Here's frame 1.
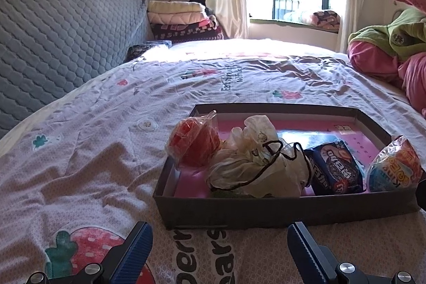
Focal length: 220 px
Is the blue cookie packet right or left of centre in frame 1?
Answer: Right.
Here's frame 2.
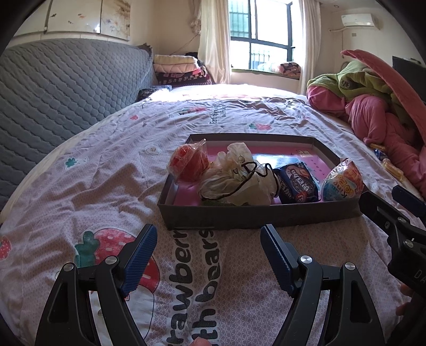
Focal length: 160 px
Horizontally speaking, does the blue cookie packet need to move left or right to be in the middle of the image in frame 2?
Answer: Left.
